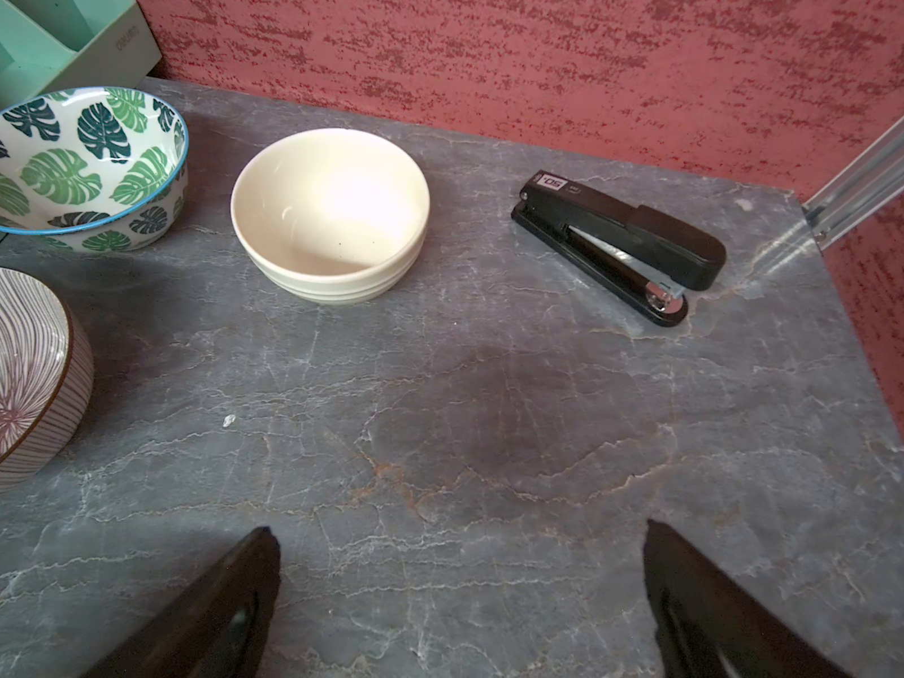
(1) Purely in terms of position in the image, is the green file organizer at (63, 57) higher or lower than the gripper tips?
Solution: Higher
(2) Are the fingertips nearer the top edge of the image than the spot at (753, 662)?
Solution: Yes
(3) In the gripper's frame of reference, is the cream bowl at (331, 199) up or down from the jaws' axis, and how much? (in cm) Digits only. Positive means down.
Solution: -4.6
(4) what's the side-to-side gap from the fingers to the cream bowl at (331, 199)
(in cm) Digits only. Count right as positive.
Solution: -8.9
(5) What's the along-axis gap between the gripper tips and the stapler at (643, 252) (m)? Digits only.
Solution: 0.196
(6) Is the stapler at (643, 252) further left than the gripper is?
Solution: No
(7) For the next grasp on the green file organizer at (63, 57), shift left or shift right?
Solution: left
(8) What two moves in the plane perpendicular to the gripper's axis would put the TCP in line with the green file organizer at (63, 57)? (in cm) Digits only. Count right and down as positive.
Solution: [-30.4, -13.4]
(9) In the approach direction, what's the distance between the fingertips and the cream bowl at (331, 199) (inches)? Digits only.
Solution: 8.6
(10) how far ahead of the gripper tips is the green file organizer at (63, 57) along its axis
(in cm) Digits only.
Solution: 28.5
